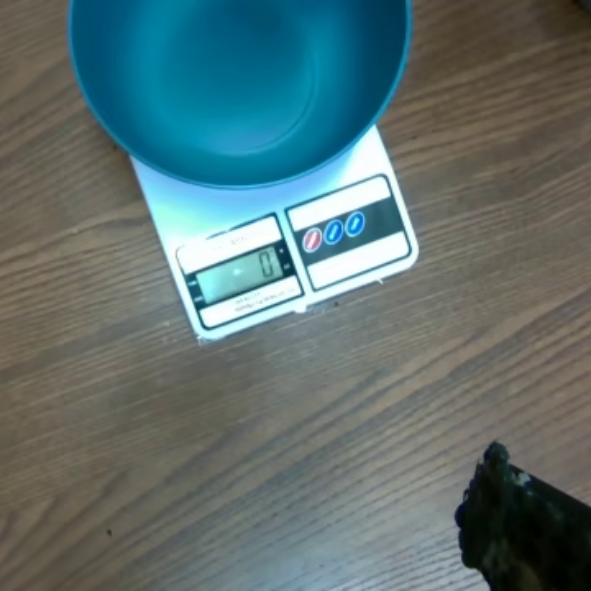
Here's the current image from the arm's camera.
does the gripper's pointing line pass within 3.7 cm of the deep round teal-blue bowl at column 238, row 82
No
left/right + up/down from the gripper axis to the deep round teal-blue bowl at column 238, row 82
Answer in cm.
0.9 right, then 4.6 up
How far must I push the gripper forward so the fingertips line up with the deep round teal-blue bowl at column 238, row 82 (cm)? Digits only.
28.3
